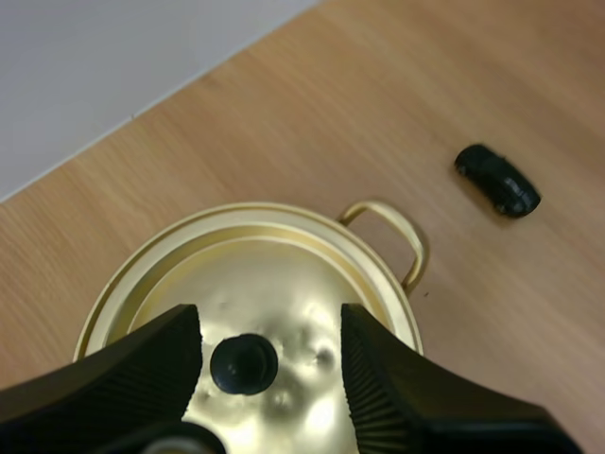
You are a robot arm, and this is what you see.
A robot computes the horizontal offset from the lid near column 269, row 271 to the car near column 511, row 193 in image pixels, with x increasing rightward. Is that offset positive or negative?
positive
If the car near column 511, row 193 swapped spots with whatever lies at the centre of the frame, would the centre item head right or left?
right
